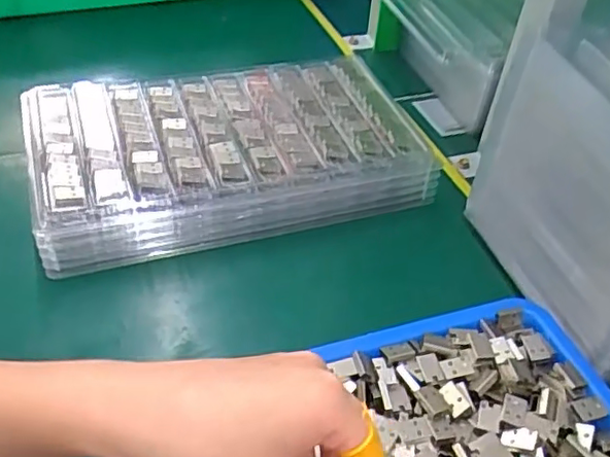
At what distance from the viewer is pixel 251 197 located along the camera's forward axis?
44.2 centimetres

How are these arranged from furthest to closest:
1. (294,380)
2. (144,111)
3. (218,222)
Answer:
(144,111) → (218,222) → (294,380)

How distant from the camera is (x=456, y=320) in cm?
38.8

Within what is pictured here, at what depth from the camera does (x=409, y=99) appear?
0.627 meters

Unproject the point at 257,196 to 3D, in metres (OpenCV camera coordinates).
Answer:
(-0.034, -0.023, 0.443)

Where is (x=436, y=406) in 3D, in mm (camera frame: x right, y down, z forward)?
(73, 99, 348)

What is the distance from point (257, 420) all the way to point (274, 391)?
1.4cm

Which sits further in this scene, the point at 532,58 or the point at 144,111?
the point at 144,111

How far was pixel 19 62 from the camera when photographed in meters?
0.710

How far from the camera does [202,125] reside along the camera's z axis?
1.610ft

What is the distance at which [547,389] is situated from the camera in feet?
1.151

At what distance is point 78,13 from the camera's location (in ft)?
2.353

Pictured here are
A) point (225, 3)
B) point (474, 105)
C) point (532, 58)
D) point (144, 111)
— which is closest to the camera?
point (532, 58)

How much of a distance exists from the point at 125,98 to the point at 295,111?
0.461 ft

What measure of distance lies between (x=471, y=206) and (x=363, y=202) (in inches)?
3.29

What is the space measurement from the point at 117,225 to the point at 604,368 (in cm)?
32.0

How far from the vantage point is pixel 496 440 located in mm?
336

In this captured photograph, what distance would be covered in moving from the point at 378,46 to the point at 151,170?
1.130 ft

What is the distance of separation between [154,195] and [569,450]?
0.301 metres

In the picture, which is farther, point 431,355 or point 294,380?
point 431,355

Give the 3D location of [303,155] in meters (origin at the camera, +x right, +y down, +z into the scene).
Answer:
(-0.001, -0.055, 0.476)

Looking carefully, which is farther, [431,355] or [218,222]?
[218,222]

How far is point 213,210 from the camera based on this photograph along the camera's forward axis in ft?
1.422
